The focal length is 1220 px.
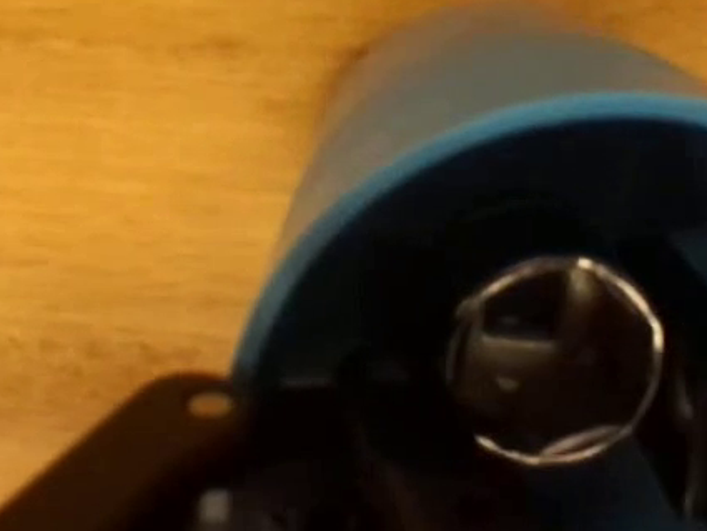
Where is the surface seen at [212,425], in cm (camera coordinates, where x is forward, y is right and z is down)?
(11.6, -1.3, 1.5)

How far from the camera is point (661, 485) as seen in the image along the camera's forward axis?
159 millimetres

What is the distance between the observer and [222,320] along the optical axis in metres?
0.218

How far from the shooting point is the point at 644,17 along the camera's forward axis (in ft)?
0.669

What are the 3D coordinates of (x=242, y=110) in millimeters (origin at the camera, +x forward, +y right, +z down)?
(204, -19, -26)

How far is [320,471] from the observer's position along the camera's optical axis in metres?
0.121

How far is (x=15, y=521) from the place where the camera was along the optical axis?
0.102 metres

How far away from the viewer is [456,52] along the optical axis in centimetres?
15.6

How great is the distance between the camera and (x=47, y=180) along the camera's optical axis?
20.6 cm

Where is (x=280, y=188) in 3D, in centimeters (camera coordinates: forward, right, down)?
(21.0, -1.3, -1.3)

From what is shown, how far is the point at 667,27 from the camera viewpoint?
0.205m

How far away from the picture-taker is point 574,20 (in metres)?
0.195
